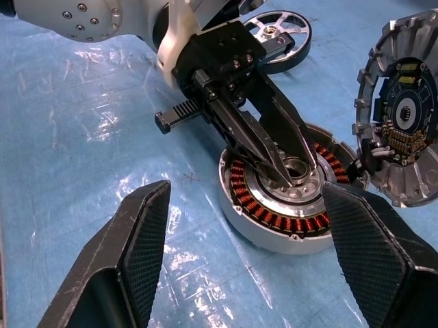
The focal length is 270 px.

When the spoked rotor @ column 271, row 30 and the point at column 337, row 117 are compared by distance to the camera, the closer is the point at column 337, row 117.
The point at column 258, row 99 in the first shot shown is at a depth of 19 centimeters.
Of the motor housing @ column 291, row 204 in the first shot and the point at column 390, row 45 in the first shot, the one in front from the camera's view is the point at column 390, row 45 in the first shot.
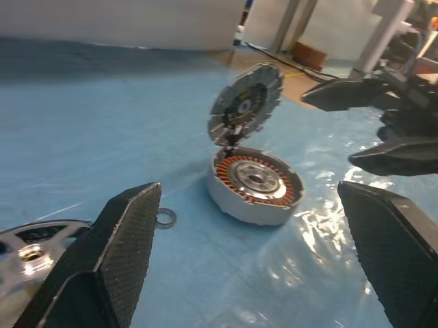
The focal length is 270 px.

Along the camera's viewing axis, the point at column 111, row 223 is 7 centimeters out.
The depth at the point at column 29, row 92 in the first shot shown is 26 centimeters.
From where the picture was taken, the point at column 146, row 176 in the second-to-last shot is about 20 centimeters away.
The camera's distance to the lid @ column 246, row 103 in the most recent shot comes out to 25 centimeters.
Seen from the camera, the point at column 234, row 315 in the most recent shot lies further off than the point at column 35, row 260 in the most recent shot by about 3 centimeters.
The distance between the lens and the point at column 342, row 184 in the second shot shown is 10 centimeters.
